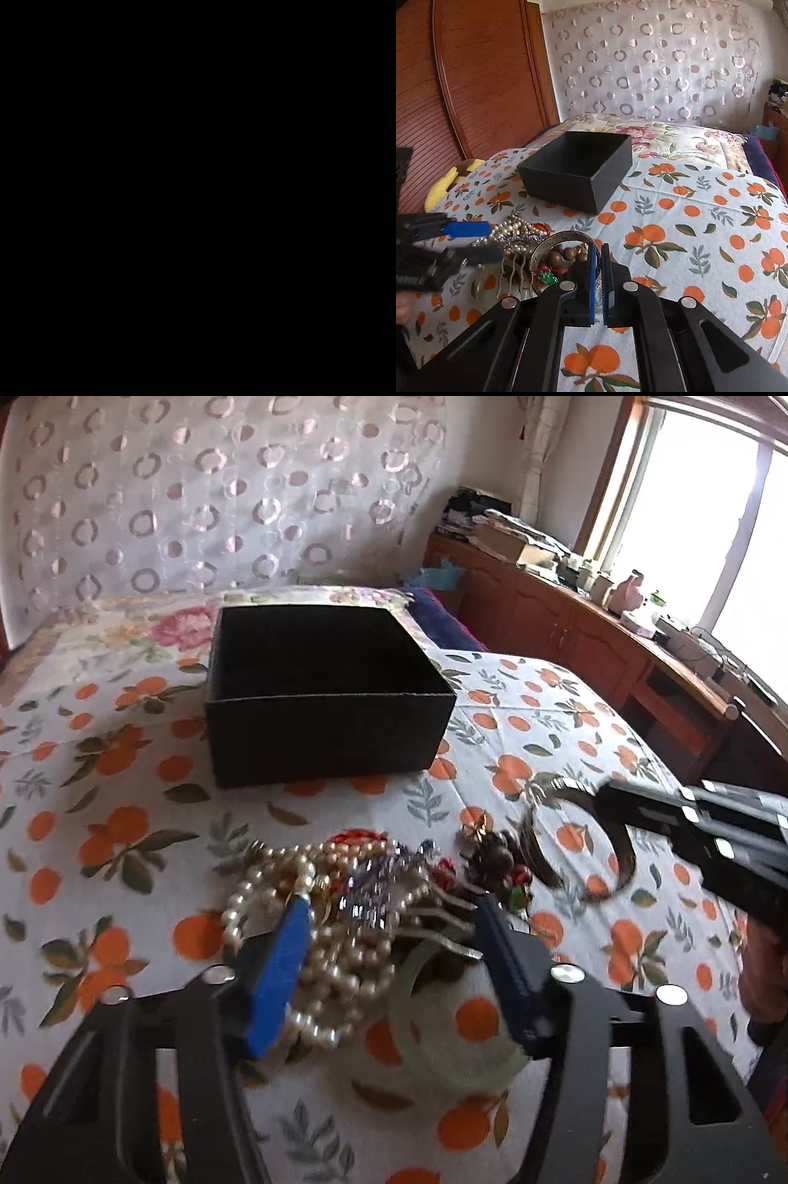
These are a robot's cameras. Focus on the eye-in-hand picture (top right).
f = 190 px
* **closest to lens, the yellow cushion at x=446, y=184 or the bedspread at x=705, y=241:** The bedspread
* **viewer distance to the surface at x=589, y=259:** 10 centimeters
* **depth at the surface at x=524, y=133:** 119 centimeters
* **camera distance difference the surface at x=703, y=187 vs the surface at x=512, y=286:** 7 centimeters
